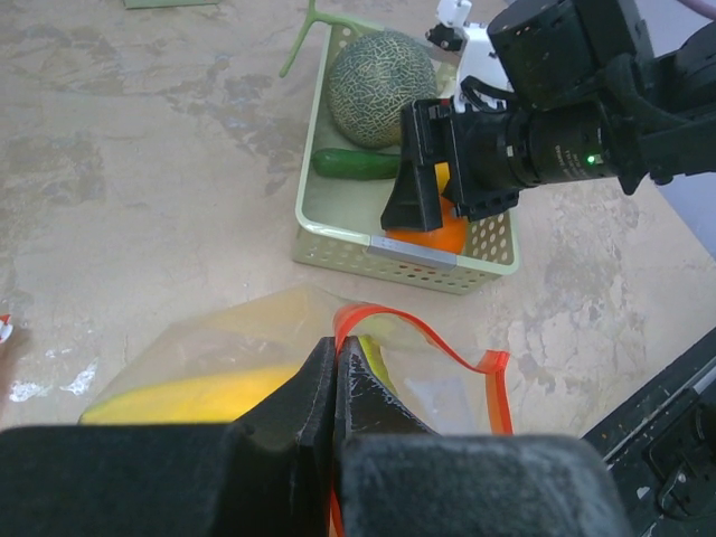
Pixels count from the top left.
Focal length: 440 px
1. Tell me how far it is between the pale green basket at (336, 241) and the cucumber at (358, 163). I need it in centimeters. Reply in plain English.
13.5 centimetres
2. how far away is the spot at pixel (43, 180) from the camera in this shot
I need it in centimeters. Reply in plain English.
The camera is 38.4 centimetres from the spot at pixel (43, 180).
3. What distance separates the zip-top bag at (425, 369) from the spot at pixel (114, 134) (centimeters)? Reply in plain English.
Looks like 38.1 centimetres.
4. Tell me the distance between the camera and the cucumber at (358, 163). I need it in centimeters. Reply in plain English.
About 47.4 centimetres.
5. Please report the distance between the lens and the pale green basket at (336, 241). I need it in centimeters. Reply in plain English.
About 37.6 centimetres from the camera.
